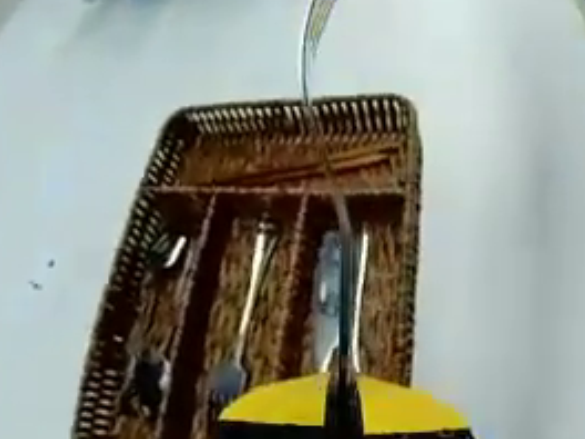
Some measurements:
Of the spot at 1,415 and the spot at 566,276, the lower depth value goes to the spot at 566,276.
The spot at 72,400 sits 402 millimetres from the camera.
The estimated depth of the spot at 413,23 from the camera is 498 millimetres.
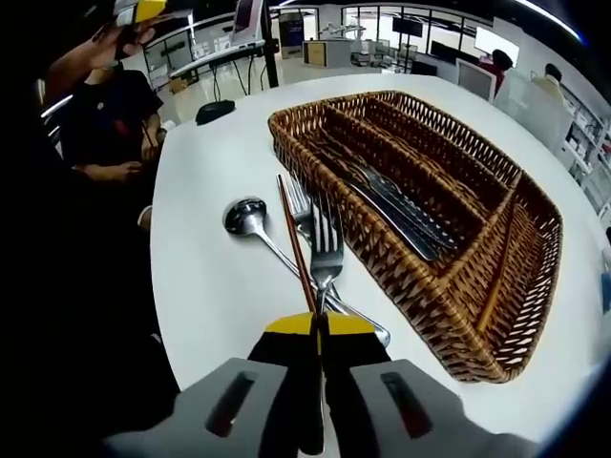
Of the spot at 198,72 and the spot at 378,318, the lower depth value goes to the spot at 378,318.
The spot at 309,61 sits 3988 millimetres from the camera.
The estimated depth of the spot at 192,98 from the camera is 3160 millimetres.
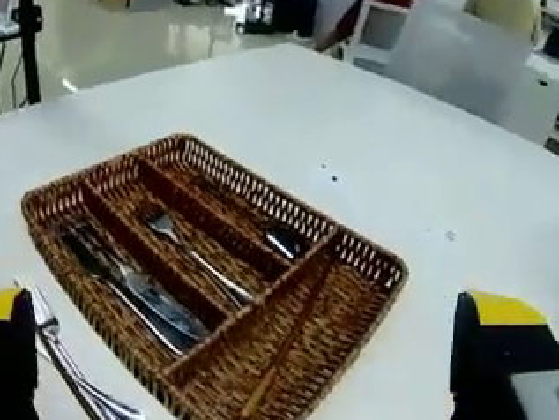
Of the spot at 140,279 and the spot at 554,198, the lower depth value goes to the spot at 140,279.
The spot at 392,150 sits 678 millimetres from the camera.
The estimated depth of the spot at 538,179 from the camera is 699 millimetres.
